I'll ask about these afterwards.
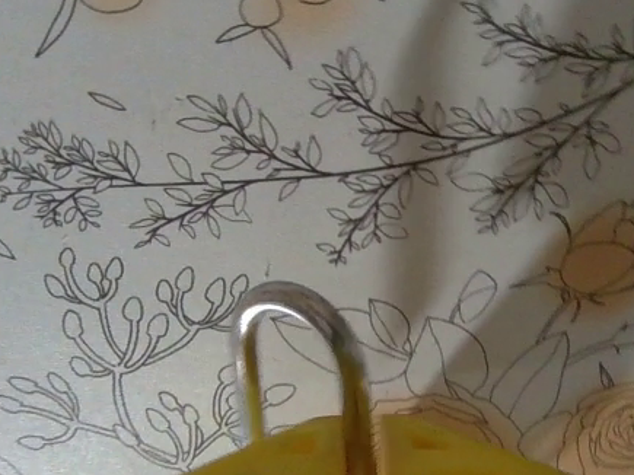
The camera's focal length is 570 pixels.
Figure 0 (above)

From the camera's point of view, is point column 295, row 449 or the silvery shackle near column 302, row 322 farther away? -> silvery shackle near column 302, row 322
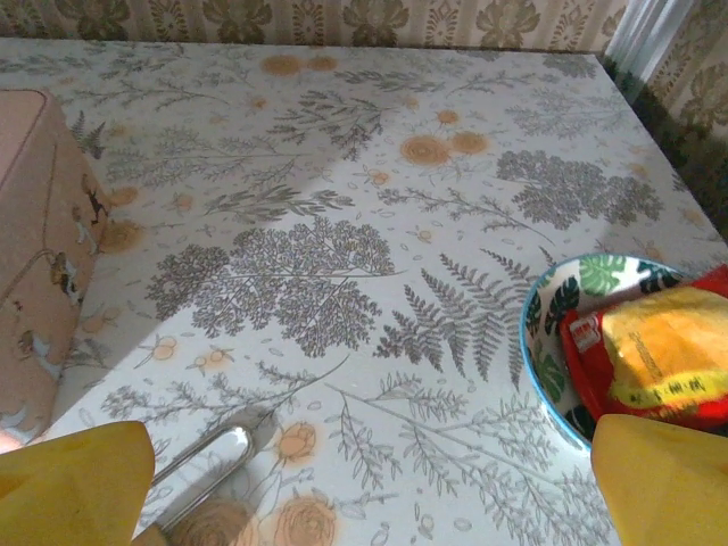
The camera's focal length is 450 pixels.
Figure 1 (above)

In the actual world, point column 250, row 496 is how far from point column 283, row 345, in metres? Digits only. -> 0.081
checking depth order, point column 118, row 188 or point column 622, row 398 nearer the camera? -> point column 622, row 398
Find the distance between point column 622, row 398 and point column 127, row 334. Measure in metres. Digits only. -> 0.266
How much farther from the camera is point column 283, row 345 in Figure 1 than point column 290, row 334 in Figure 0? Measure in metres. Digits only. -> 0.154
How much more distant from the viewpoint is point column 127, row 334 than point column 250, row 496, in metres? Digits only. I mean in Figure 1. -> 0.046
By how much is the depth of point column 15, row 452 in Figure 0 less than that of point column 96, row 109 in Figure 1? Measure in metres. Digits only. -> 0.266
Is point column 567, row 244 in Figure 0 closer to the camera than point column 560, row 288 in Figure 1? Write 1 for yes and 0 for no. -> 1
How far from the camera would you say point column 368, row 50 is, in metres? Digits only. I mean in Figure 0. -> 0.088
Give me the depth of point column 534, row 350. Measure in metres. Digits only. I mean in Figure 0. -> 0.103
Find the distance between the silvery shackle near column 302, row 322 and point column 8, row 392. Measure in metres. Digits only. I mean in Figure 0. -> 0.057
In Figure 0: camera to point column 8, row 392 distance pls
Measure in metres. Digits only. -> 0.109
